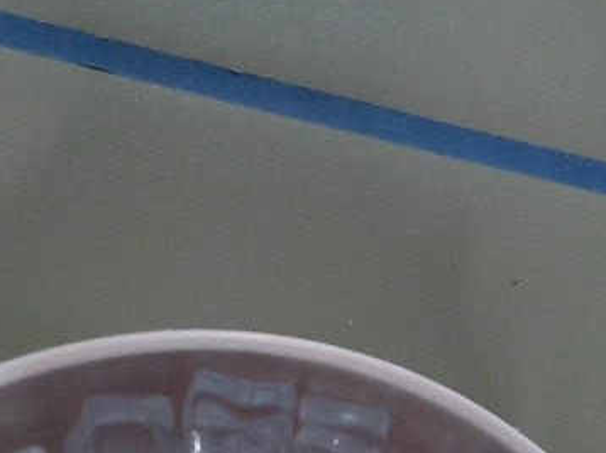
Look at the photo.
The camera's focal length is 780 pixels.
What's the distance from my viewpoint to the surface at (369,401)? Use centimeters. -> about 16.6 cm
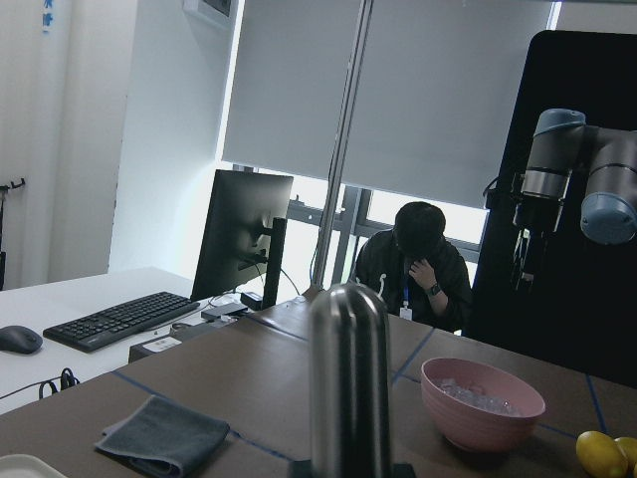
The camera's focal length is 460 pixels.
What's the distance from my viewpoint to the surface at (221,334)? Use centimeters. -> about 102.3 cm
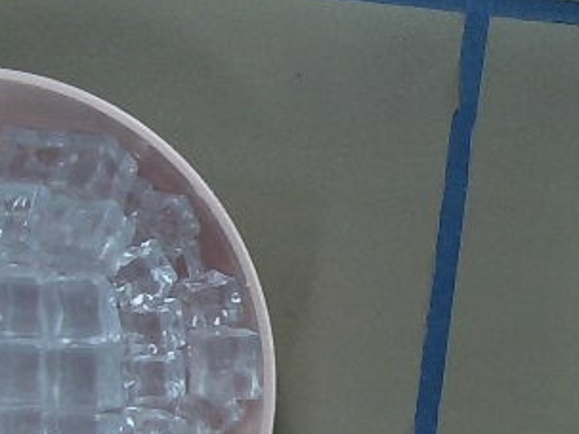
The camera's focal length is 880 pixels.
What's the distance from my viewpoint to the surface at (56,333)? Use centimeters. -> about 32.5 cm
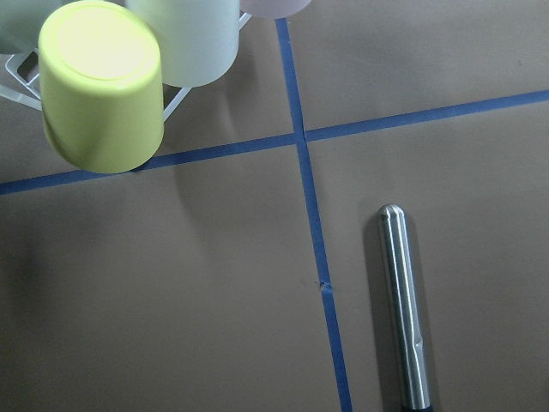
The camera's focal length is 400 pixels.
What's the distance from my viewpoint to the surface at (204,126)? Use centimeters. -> about 34.8 cm
